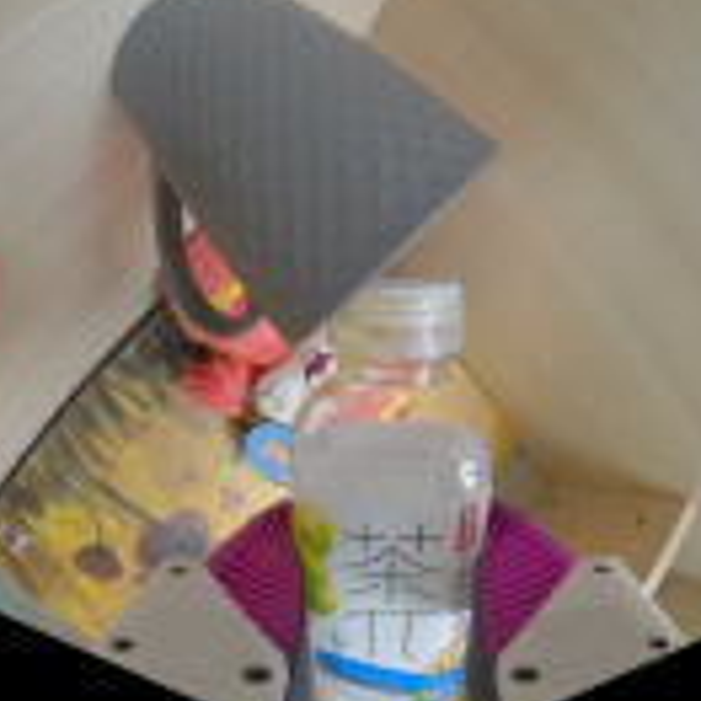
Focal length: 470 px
(1) The grey felt mat at column 296, row 131 is how far from the camera? Round it.
Solution: 10 cm
(2) Can you tell how far the surface at column 489, row 361 is from the camera? Round it.
Solution: 46 cm
(3) In this picture, how far from the camera is the colourful printed sheet at column 147, row 462? Round it.
Solution: 38 cm
(4) What's the distance from my viewpoint to the surface at column 650, row 618? Round it.
Solution: 7 cm
(5) Depth of the surface at column 275, row 270 from the viewer? Round it.
Solution: 11 cm
(6) How far does the camera sit from the surface at column 339, row 543? Round it.
Solution: 11 cm
